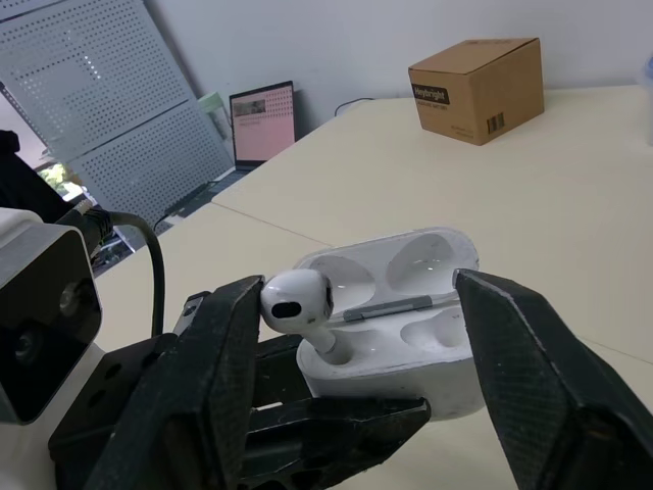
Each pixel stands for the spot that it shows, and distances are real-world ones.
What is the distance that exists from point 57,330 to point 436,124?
54.5 cm

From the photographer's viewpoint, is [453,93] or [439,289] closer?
[439,289]

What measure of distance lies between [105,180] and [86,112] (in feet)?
0.676

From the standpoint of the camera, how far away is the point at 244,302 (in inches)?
3.51

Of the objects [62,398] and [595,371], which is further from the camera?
[62,398]

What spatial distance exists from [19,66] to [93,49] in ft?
0.632

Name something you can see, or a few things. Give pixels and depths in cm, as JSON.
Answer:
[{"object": "earbud", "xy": [296, 304], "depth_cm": 9.5}]

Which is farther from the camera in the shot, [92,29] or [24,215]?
[92,29]

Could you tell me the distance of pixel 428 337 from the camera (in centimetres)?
10.1

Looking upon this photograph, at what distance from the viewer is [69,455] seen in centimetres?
10.8

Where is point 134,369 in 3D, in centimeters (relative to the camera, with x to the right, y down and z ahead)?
(-6.0, 3.8, 12.3)

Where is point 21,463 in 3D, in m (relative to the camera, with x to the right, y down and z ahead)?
(-0.078, 0.056, 0.101)

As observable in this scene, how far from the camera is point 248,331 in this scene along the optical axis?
0.086m

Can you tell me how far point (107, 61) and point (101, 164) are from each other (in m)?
0.307

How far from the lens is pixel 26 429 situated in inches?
4.08

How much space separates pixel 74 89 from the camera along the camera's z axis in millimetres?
1159

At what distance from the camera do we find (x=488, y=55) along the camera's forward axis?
0.481 meters

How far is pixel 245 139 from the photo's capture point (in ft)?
3.882
